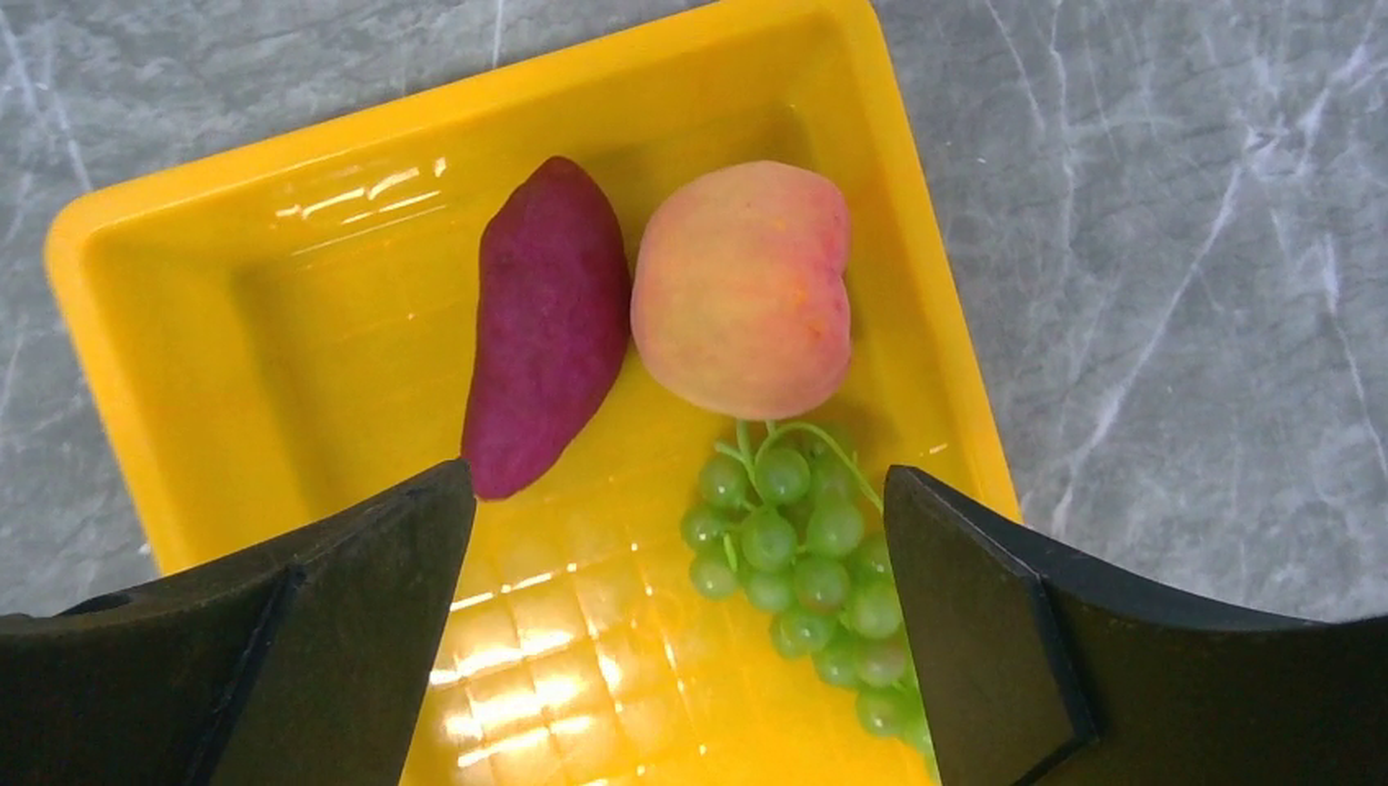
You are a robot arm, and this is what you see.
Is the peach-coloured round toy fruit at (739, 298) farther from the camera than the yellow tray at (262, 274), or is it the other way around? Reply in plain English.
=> Measured from the camera, the farther of the peach-coloured round toy fruit at (739, 298) and the yellow tray at (262, 274) is the yellow tray.
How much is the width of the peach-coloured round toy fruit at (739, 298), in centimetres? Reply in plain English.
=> The peach-coloured round toy fruit at (739, 298) is roughly 6.2 centimetres across.
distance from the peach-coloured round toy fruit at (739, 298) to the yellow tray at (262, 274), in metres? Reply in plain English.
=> The distance separating the peach-coloured round toy fruit at (739, 298) and the yellow tray at (262, 274) is roughly 0.182 metres.
